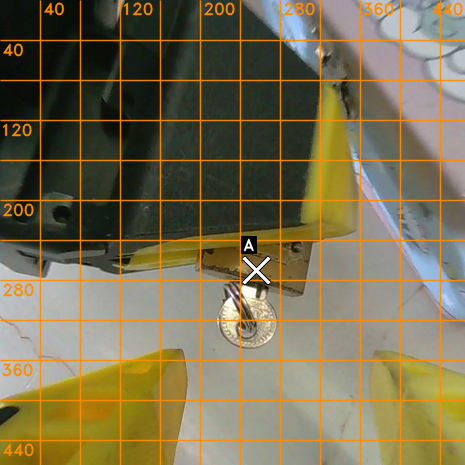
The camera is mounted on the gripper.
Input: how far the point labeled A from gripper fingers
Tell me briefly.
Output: roughly 2.5 cm
